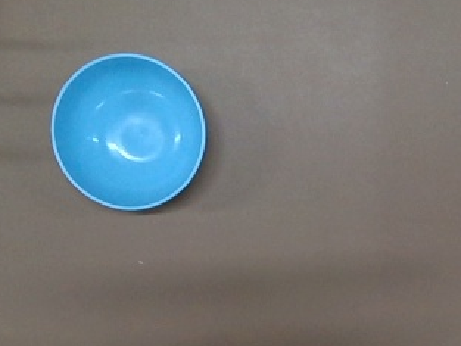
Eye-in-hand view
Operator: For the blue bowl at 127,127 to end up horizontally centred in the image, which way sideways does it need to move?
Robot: right
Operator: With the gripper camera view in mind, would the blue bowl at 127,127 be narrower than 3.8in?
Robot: no
